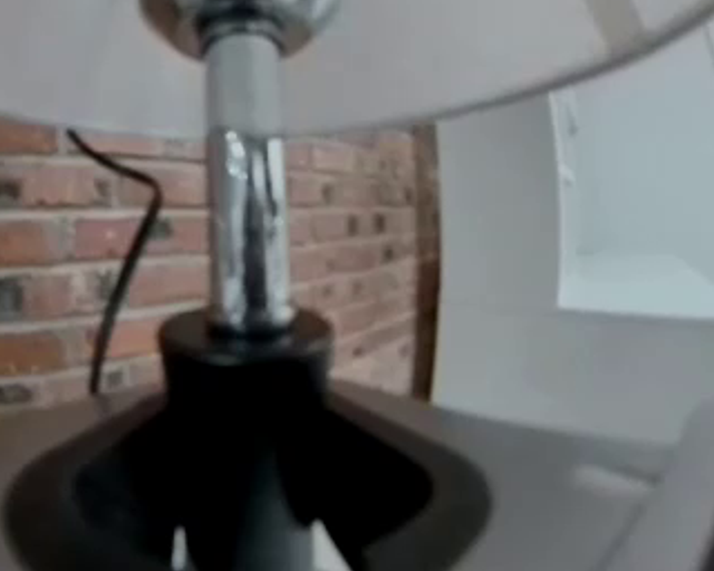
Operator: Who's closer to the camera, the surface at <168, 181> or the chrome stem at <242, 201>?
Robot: chrome stem at <242, 201>
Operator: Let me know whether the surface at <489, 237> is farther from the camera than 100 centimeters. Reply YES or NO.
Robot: NO
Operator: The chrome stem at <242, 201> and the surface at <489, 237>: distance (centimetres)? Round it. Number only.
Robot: 69
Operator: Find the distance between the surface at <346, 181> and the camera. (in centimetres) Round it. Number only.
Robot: 58
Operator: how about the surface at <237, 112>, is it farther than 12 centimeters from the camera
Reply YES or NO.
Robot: NO
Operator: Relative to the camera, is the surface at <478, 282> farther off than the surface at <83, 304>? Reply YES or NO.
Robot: YES
